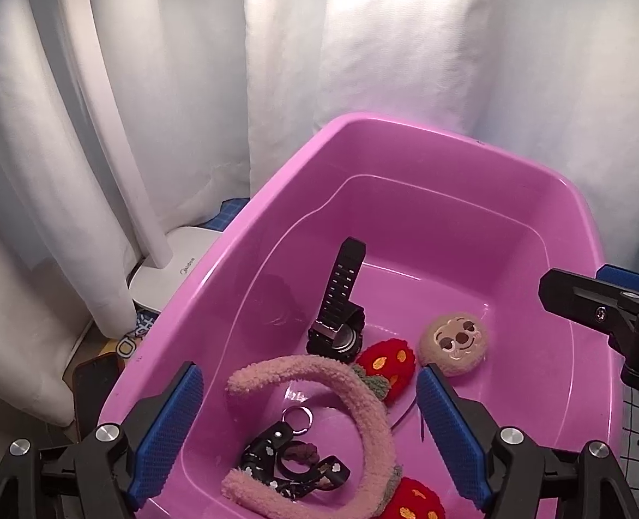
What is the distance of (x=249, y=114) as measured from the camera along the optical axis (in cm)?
33.2

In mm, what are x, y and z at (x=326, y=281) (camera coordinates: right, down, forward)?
(7, 23, 353)

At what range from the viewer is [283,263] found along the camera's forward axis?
253 millimetres

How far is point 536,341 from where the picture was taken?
0.236m

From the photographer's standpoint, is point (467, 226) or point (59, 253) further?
point (467, 226)

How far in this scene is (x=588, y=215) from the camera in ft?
0.693

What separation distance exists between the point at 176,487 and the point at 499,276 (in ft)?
1.195

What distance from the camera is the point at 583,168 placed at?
24.7cm

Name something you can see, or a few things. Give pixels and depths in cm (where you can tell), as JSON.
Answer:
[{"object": "fuzzy pink headband", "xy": [365, 421], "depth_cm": 26.8}, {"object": "key ring", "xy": [271, 441]}, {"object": "white desk lamp", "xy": [168, 273], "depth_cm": 39.0}, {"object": "phone", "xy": [91, 388], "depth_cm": 29.6}, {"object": "black watch", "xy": [338, 317], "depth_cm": 28.1}, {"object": "pink plastic tub", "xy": [555, 218], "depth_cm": 25.6}]

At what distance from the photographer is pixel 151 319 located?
36.6 cm

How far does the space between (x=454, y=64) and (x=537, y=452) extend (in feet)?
0.913

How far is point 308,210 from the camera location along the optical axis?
0.275 meters

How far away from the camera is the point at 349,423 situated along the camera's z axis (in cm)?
28.4

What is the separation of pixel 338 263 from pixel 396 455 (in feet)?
0.601

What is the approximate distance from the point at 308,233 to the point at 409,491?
234 mm

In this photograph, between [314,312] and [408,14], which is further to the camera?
[314,312]

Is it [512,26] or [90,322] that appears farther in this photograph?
[90,322]

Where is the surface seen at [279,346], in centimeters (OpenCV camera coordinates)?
(-3.4, 7.5, 27.9)
